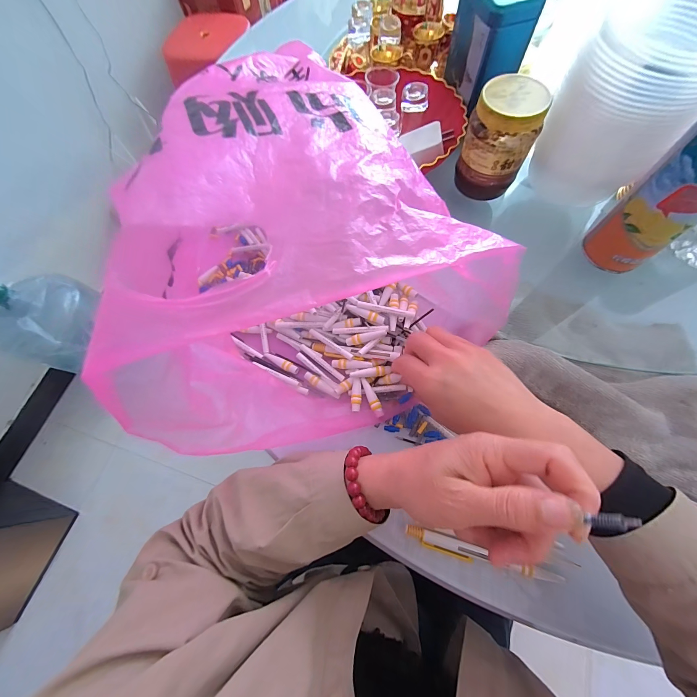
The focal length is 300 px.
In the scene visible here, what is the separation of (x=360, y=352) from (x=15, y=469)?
4.777ft

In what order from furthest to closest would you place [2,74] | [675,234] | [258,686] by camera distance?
[2,74] → [675,234] → [258,686]

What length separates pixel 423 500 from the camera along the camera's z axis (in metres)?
0.18

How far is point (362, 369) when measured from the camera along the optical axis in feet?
1.06

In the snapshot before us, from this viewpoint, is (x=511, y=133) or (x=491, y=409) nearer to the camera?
(x=491, y=409)

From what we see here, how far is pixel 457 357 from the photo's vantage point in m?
0.24

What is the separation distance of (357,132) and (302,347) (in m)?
0.21

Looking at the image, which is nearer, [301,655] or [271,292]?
[271,292]

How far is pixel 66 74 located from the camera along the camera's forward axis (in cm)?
92.5

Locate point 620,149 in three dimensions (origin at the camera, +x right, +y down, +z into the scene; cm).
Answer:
(27.1, -19.9, 29.7)

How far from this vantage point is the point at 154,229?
150 millimetres

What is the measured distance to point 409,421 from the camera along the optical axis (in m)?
0.32

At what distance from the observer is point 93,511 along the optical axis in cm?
110.8

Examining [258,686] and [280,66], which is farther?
[280,66]

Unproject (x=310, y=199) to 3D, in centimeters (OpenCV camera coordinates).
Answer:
(-2.3, -8.8, 17.6)

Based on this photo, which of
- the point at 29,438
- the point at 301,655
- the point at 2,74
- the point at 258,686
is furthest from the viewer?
the point at 29,438

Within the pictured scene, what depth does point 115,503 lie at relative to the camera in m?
1.14

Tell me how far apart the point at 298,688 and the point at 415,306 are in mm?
320

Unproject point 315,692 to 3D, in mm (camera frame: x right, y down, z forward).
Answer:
(-23, 237, 206)

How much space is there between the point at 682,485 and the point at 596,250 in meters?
0.24

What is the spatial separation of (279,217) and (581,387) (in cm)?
30.9

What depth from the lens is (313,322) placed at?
348mm

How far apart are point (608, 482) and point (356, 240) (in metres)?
0.22
